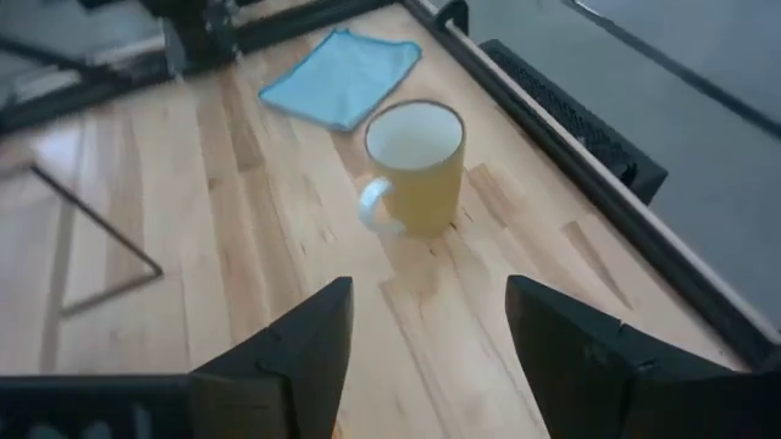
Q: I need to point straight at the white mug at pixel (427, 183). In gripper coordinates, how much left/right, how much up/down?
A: 21 mm to the right and 36 mm down.
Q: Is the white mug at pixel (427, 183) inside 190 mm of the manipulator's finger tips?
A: No.
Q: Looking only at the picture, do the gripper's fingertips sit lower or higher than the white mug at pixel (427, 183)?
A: Lower.
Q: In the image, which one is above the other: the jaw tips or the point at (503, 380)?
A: The jaw tips.
